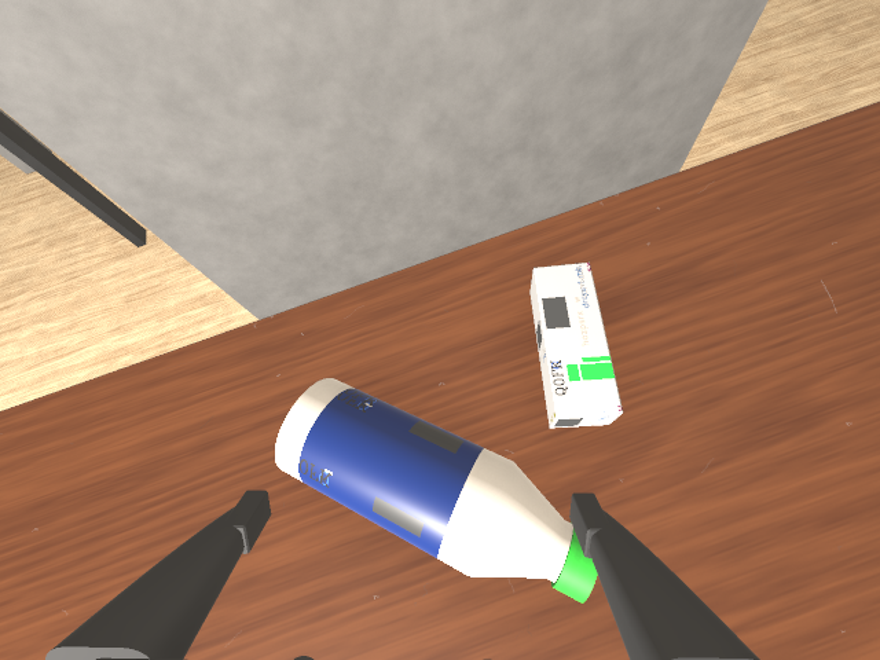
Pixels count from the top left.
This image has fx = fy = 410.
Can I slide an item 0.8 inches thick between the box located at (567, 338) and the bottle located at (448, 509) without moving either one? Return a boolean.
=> True
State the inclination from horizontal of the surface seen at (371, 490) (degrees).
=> 30
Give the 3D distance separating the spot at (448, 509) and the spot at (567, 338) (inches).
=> 4.3
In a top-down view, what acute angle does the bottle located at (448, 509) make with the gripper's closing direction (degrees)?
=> 25
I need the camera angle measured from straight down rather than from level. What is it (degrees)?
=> 26
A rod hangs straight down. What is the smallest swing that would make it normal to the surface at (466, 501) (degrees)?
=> 2
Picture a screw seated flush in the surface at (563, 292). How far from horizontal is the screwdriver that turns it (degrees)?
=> 90
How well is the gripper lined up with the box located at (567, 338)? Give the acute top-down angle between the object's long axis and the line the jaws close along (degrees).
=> 88
